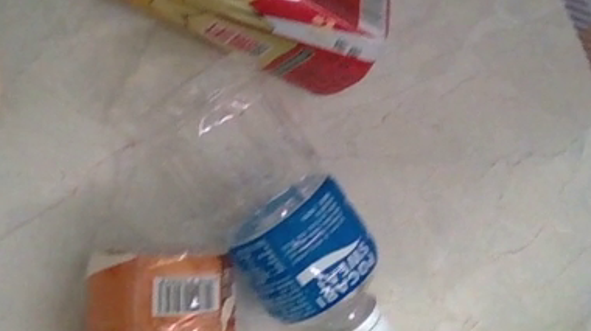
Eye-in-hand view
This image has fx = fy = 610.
Query: Tell me the x, y and z of the blue label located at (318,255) as seen from the camera, in mm, with x right, y up, z backward.
Result: (-1, -41, -270)
